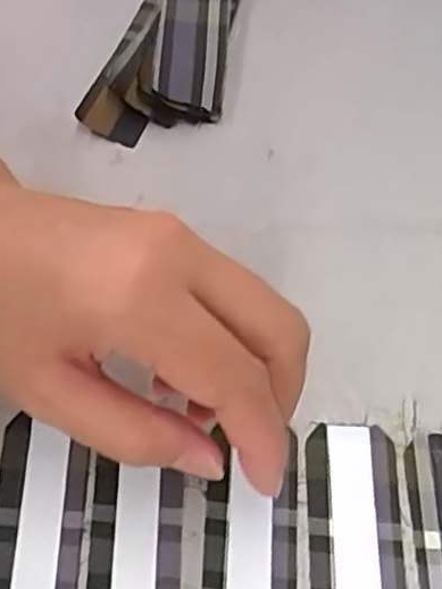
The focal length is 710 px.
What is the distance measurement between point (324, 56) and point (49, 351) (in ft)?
0.709

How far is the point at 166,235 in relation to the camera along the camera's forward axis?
198 millimetres

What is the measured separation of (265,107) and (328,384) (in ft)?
0.442

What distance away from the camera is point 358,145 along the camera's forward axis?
1.039 feet

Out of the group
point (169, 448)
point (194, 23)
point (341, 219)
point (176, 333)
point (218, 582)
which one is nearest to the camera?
point (176, 333)

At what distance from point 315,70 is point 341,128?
0.034 meters

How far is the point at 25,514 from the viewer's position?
0.834 feet

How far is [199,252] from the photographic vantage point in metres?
0.202

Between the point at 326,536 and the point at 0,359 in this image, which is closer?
the point at 0,359

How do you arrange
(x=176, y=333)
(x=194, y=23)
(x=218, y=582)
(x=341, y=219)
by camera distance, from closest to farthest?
1. (x=176, y=333)
2. (x=218, y=582)
3. (x=341, y=219)
4. (x=194, y=23)

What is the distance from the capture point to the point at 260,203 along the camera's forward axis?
1.037ft

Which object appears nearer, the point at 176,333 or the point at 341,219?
the point at 176,333

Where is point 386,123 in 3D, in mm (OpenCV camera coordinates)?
(75, -77, 320)

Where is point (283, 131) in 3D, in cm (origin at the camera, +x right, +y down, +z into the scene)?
(2.9, -7.6, 32.5)

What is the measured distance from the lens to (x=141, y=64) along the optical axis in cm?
32.4

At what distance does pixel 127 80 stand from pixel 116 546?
19.8 cm

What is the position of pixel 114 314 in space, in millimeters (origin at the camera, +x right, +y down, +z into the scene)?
(-28, 5, 186)

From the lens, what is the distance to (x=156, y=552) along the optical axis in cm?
25.4

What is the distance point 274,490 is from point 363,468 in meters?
0.061

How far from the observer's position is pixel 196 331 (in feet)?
0.634

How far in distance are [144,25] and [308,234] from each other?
14.1 cm

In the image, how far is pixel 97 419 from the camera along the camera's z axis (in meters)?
0.207
